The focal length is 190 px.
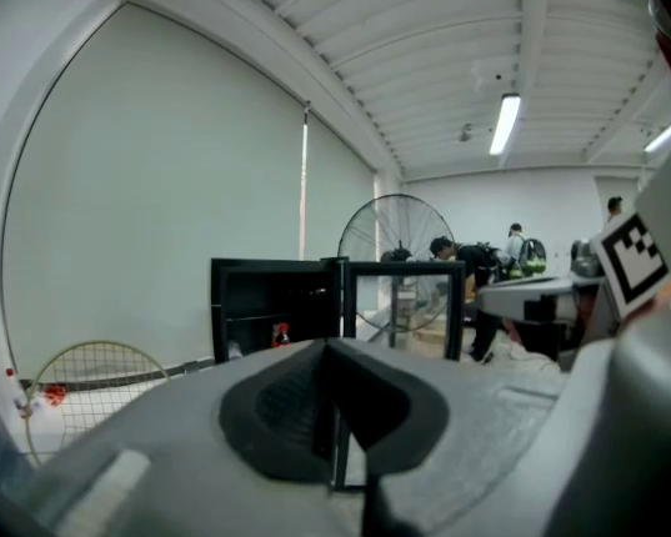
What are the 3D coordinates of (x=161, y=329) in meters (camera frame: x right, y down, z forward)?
(-0.804, 0.311, 0.671)

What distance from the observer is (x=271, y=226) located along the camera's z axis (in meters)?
1.177

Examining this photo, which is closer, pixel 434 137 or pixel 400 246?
pixel 400 246

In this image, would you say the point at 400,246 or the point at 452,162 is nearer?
the point at 400,246

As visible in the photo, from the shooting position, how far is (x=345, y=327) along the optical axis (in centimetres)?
55.9

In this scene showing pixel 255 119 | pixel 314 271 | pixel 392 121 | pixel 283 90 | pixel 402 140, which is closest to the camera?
pixel 314 271

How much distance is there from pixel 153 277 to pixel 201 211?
1.315 ft

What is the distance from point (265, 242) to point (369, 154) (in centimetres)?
202.2

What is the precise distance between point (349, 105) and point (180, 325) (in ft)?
7.492

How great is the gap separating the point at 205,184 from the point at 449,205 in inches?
131.79

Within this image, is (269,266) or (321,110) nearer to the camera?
(269,266)

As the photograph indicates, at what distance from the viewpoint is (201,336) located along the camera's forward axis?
2.770 feet

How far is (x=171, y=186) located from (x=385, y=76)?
2034 mm

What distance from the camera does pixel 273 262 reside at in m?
0.460

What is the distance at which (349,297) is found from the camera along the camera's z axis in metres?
0.544

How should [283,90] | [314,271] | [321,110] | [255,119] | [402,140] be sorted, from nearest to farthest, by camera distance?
[314,271]
[255,119]
[283,90]
[321,110]
[402,140]

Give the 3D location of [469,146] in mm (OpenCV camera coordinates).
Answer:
(2051, -1752, 2182)

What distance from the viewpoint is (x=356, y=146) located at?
2079mm

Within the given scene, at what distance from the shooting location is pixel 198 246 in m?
0.797

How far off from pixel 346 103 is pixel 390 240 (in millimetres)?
1554

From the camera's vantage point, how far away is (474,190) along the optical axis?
2596 millimetres

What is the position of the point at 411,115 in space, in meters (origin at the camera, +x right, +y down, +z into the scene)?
(0.957, -1.796, 1.767)

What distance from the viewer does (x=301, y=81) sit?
3.676ft
